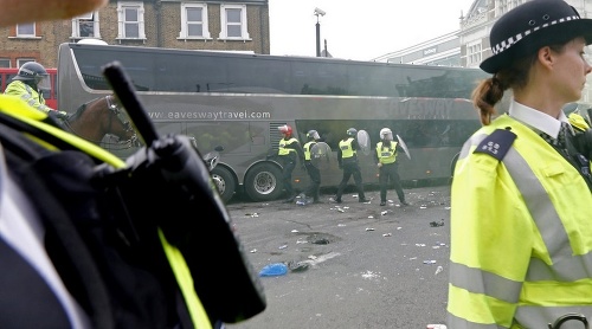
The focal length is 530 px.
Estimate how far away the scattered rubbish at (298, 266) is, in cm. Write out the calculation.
Opposite edges: (289, 268), (310, 265)
True size ≈ 26.7 cm
Size in pixels = √((310 − 289)² + (268 − 265)²) = 21 px
Depth = focal length × true size / size in pixels = 530 × 26.7 / 21 = 673.9 cm
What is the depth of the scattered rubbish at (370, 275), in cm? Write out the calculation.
Opposite edges: (361, 276), (377, 273)
True size ≈ 19.9 cm
Size in pixels = √((377 − 361)² + (276 − 273)²) = 16 px
Depth = focal length × true size / size in pixels = 530 × 19.9 / 16 = 659.2 cm
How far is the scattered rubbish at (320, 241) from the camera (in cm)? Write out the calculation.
Opposite edges: (312, 241), (330, 241)
True size ≈ 28.3 cm
Size in pixels = 330 − 312 = 18 px
Depth = focal length × true size / size in pixels = 530 × 28.3 / 18 = 833.3 cm
